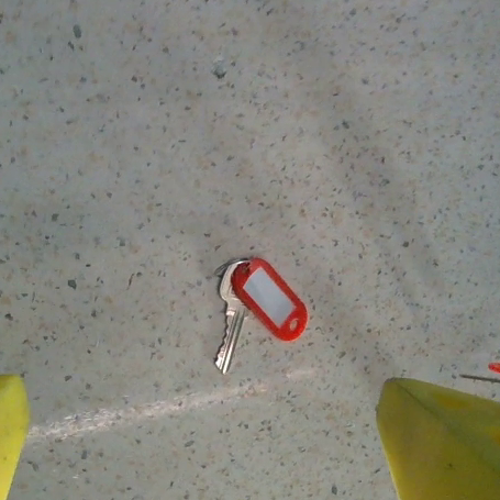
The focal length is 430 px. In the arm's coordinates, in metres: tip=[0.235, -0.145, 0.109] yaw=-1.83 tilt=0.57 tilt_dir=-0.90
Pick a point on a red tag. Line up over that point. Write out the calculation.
Red tag: at (259, 286)
Where the gripper would land: (121, 314)
Offset right in the picture ≈ 0.066 m
Offset up in the picture ≈ 0.010 m
Picture right, in the arm's axes = (cos(yaw), sin(yaw)) = (cos(-1.83), sin(-1.83)) = (-0.256, -0.967)
Picture up, in the arm's axes = (-sin(yaw), cos(yaw)) = (0.967, -0.256)
Move = offset right * picture right + offset up * picture up = 0.066 * (-0.256, -0.967) + 0.010 * (0.967, -0.256) = (-0.007, -0.066) m
Target = tip + move = (0.235, -0.145) + (-0.007, -0.066) = (0.228, -0.211) m
Distance to move = sqrt((-0.007)^2 + (-0.066)^2) = 0.066 m
Lined up to begin with (within 0.02 m)? 0.066 >= 0.02, so no
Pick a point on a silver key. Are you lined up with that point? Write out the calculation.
Silver key: at (235, 312)
Where the gripper would land: (121, 314)
Offset right in the picture ≈ 0.053 m
Offset up in the picture ≈ -0.002 m
Picture right, in the arm's axes = (cos(yaw), sin(yaw)) = (cos(-1.83), sin(-1.83)) = (-0.256, -0.967)
Picture up, in the arm's axes = (-sin(yaw), cos(yaw)) = (0.967, -0.256)
Move = offset right * picture right + offset up * picture up = 0.053 * (-0.256, -0.967) + (-0.002) * (0.967, -0.256) = (-0.016, -0.051) m
Target = tip + move = (0.235, -0.145) + (-0.016, -0.051) = (0.219, -0.196) m
Distance to move = sqrt((-0.016)^2 + (-0.051)^2) = 0.053 m
Lined up (within 0.02 m)? 0.053 >= 0.02, so no
